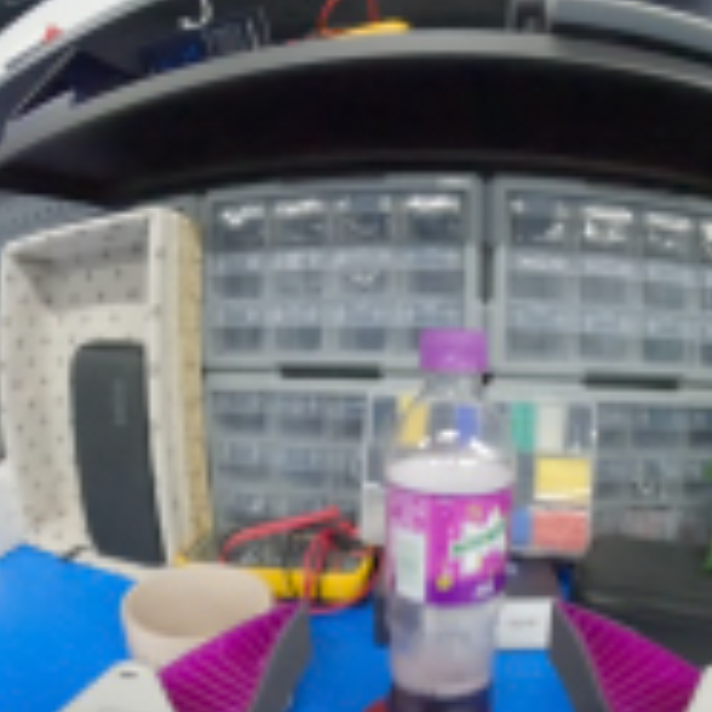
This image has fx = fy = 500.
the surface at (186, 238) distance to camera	44.9 cm
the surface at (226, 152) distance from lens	56.7 cm
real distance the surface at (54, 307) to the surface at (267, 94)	36.0 cm
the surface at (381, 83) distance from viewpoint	36.1 cm
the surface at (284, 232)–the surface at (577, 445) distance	32.7 cm
